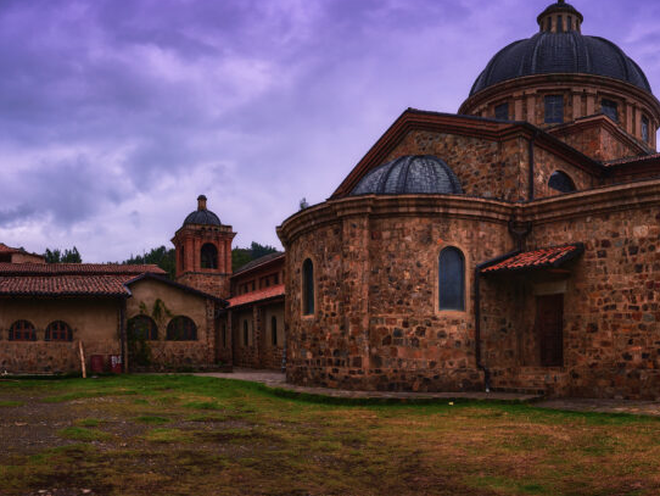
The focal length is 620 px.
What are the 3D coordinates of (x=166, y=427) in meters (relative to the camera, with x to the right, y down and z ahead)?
(-2.71, 2.96, 10.60)

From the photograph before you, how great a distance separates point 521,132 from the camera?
1719 centimetres

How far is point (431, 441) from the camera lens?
9133 mm

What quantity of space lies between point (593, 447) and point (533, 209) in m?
8.71

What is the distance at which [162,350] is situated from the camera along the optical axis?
89.9 feet

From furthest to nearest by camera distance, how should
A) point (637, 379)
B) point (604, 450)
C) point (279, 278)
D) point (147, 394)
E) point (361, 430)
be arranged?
point (279, 278), point (147, 394), point (637, 379), point (361, 430), point (604, 450)

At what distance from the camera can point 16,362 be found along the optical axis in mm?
24587

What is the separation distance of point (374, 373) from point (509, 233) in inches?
205

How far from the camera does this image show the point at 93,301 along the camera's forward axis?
25757 mm

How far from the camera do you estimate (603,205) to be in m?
14.4

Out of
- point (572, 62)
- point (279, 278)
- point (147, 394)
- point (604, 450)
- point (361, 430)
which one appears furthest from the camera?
point (279, 278)

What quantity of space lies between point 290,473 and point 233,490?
0.98 meters

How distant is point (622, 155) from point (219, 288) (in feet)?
95.9

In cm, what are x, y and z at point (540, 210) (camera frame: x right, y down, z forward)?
(549, -99, 1601)

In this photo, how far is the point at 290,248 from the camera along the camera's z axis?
19237mm

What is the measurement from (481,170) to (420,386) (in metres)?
6.86

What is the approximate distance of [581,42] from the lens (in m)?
25.6

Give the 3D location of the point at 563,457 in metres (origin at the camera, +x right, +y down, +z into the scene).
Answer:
(2.95, 2.65, 7.85)

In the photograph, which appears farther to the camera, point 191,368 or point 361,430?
point 191,368

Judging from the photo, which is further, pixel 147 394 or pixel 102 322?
pixel 102 322

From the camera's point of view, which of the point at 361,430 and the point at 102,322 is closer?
the point at 361,430

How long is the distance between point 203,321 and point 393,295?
48.7ft

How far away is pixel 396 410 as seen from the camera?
13.0 m
